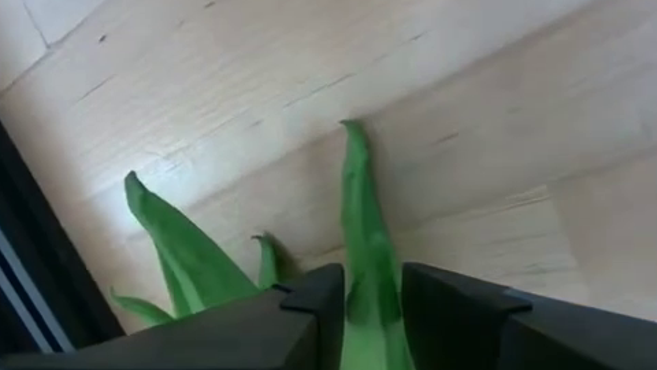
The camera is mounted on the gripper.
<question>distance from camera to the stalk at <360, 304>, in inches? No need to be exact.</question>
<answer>5 inches.</answer>
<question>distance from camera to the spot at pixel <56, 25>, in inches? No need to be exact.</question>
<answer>5 inches.</answer>
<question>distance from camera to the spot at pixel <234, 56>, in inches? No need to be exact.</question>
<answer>4 inches.</answer>
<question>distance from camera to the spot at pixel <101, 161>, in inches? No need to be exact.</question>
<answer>5 inches.</answer>
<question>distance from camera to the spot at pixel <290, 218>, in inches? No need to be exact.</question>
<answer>5 inches.</answer>
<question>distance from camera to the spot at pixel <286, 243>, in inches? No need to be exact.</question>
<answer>5 inches.</answer>
